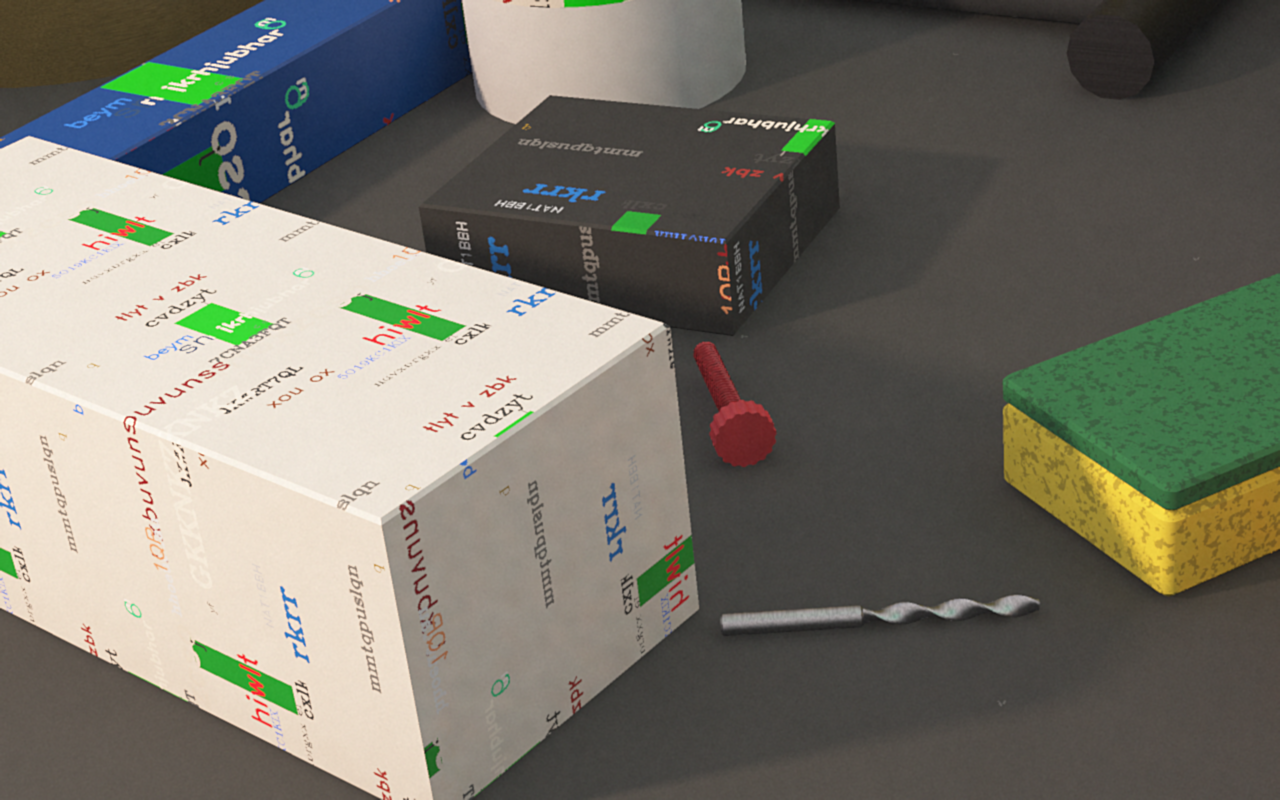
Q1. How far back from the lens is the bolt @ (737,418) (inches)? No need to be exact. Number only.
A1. 19

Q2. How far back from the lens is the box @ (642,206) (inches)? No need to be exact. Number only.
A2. 22

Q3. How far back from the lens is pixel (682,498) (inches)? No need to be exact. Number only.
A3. 17

